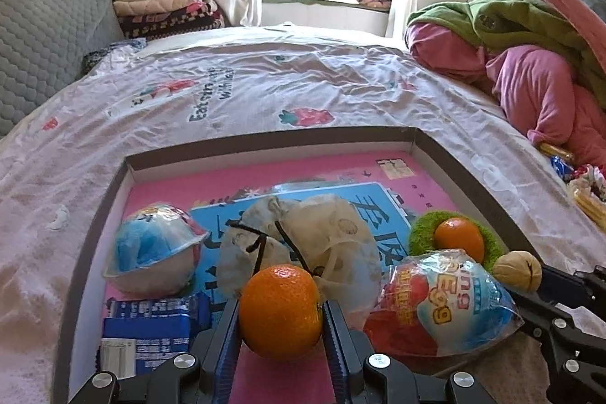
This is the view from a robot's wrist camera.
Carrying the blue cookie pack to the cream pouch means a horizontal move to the right in the frame.
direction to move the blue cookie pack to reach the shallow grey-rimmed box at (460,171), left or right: right
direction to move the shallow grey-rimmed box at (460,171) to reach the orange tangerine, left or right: left
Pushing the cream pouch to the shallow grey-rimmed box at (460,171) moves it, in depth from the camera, farther
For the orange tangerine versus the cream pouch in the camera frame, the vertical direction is down.
